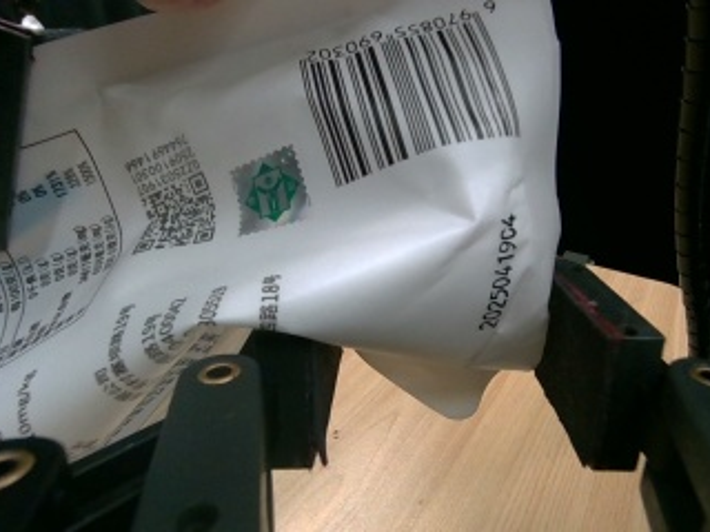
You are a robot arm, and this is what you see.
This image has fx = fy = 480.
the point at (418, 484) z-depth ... 22.4 centimeters
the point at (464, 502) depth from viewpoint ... 21.4 centimeters
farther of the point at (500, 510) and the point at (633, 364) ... the point at (500, 510)
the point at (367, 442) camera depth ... 24.8 centimeters
